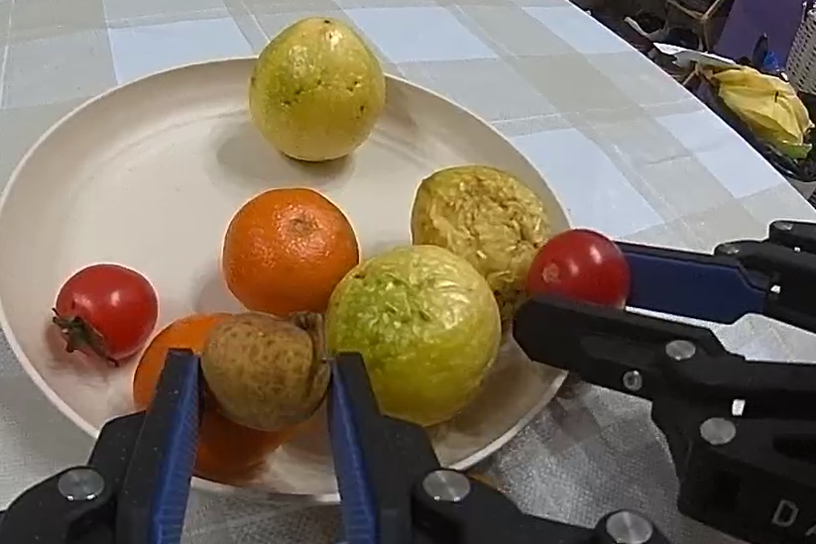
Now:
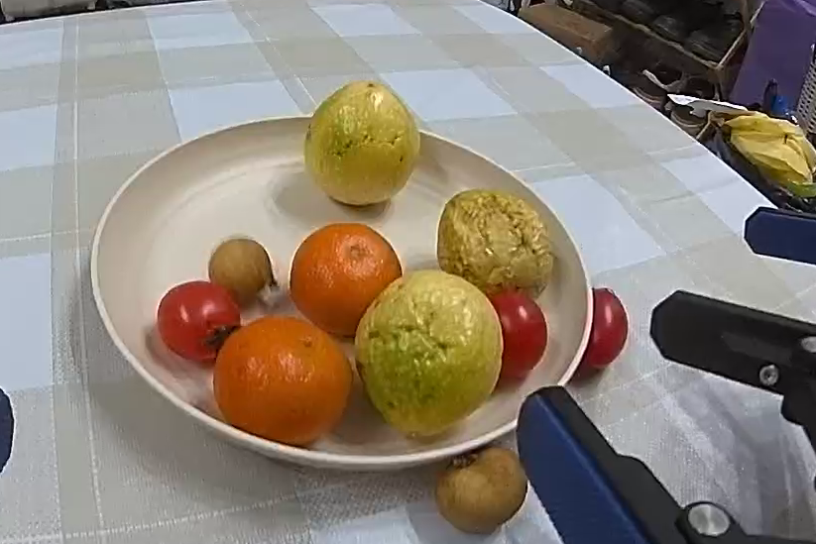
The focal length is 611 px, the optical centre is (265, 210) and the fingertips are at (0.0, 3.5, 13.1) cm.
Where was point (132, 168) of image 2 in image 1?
[52, 120]
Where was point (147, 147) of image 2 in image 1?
[78, 94]
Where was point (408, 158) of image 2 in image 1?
[371, 106]
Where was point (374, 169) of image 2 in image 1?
[329, 120]
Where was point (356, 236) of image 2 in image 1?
[302, 205]
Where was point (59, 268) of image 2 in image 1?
out of view
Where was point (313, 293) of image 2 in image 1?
[249, 278]
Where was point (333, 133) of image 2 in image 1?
[281, 77]
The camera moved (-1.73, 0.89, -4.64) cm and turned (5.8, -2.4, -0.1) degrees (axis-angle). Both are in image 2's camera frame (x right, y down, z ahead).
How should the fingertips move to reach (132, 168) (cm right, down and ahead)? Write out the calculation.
Match in image 1: (52, 120)
Lens distortion: too large to triangulate
Depth by eye ≈ 36.2 cm
Right of the camera = (x - centre x) × depth / focal length = (132 - 265) × 36.2 / 611 = -7.9 cm
Down from the camera = (y - centre y) × depth / focal length = (168 - 210) × 36.2 / 611 = -2.5 cm
Offset = (right, down, depth) - fingertips = (-7.9, -2.5, 36.2) - (0.0, 3.5, 13.1) = (-7.9, -6.0, 23.1) cm
Between the fingers? no
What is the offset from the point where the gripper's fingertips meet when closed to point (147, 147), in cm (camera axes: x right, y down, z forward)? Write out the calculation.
Match in image 1: (78, 94)
Lens distortion: too large to triangulate
Depth by eye ≈ 37.6 cm
Right of the camera ≈ -7.4 cm
Down from the camera ≈ -4.0 cm
Offset = (right, down, depth) - fingertips = (-7.4, -4.0, 37.6) - (0.0, 3.5, 13.1) = (-7.4, -7.5, 24.5) cm
Between the fingers? no
